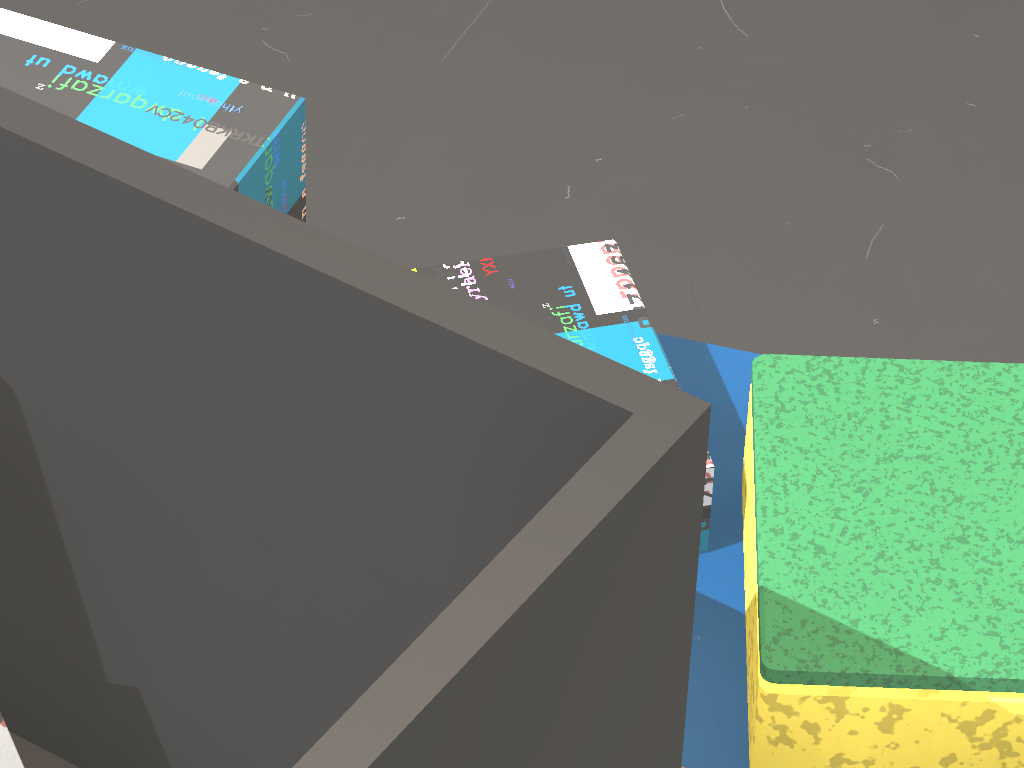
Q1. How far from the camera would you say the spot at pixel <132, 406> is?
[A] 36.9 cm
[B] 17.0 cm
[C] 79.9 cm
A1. [C]

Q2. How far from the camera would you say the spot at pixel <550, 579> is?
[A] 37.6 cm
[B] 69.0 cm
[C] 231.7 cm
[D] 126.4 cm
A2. [B]

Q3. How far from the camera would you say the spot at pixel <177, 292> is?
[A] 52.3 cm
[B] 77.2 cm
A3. [B]

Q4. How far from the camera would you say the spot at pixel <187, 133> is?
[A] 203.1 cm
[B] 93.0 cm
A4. [B]

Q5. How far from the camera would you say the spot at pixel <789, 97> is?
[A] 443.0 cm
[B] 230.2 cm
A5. [B]

